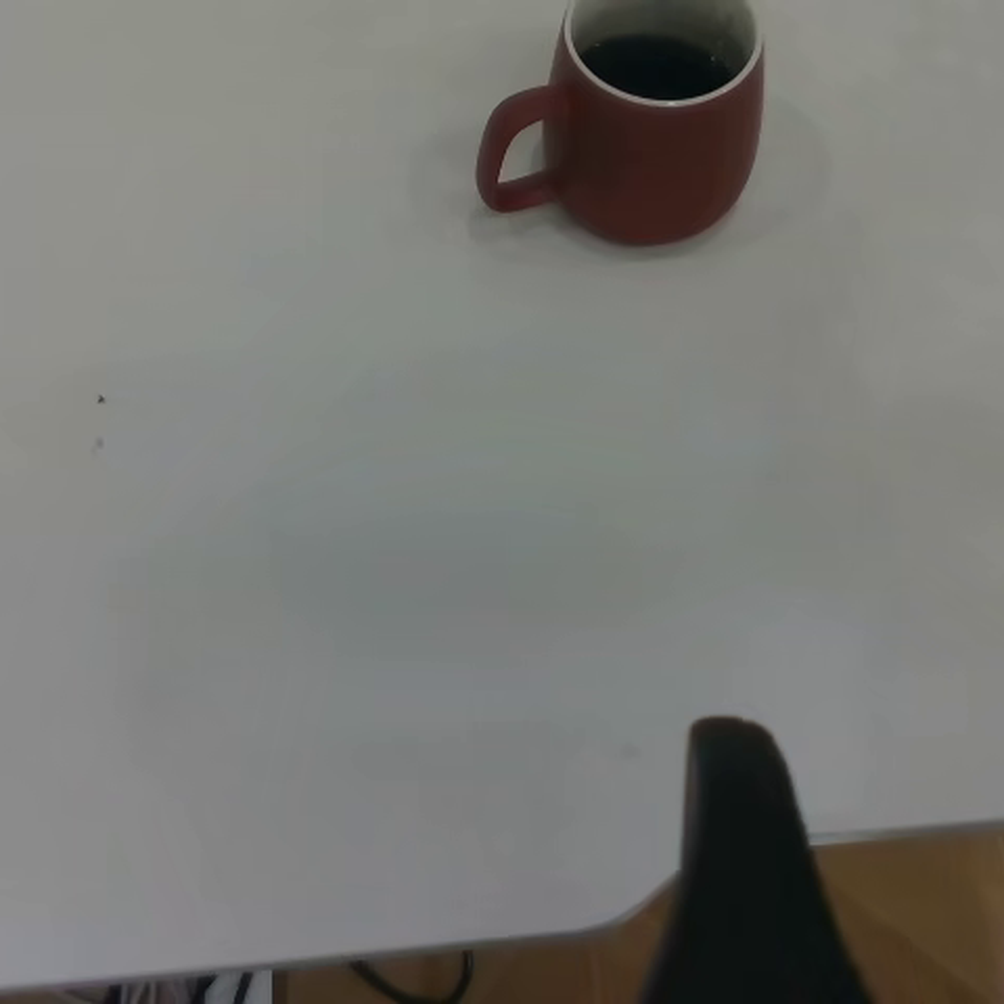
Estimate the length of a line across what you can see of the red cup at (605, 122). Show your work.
True size ~ 11.5 cm
Edge pixels: (488, 122), (760, 122)
Apparent size = 760 - 488 = 272 px
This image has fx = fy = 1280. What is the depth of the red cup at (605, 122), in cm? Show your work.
Depth = focal length * true size / apparent size = 1280 * 11.5 / 272 = 54.1 cm
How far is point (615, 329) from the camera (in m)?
0.564
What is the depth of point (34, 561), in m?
0.524
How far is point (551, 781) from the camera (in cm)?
47.5
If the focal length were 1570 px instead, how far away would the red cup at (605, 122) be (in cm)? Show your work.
Depth = focal length * true size / apparent size = 1570 * 11.5 / 272 = 66.4 cm
